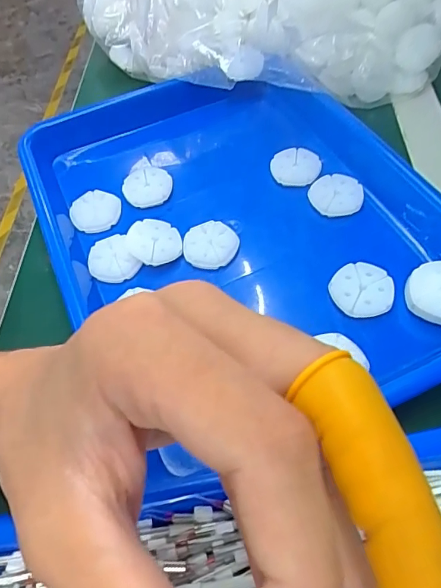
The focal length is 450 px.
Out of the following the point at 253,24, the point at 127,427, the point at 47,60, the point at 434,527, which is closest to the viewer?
the point at 434,527

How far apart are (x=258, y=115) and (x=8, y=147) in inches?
54.20

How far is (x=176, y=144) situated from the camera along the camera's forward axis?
0.427 meters

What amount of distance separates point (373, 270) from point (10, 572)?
9.63 inches

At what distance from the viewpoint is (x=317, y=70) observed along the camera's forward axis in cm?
39.0

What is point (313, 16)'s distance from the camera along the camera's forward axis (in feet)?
1.327

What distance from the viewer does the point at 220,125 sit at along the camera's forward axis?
42.2 centimetres

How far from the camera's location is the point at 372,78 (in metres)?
0.376

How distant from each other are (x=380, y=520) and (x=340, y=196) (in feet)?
0.872

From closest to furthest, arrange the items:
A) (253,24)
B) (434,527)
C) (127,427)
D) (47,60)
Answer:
(434,527), (127,427), (253,24), (47,60)

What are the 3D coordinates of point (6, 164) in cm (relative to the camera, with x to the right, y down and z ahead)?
(-70.5, -42.8, 149.5)

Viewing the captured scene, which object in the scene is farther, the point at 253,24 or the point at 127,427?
the point at 253,24

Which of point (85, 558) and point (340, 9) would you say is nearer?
point (85, 558)

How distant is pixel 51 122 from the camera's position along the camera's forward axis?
1.227 feet

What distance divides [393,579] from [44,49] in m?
2.207

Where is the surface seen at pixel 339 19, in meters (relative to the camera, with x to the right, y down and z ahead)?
(0.109, -0.251, 0.414)

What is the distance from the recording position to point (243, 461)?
3.31 inches

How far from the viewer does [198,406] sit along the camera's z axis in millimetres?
90

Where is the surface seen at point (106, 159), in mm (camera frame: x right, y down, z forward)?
(-105, -124, 418)

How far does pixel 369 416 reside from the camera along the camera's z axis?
0.301 feet

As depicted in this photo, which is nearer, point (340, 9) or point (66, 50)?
point (340, 9)

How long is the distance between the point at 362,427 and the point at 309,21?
0.419 meters
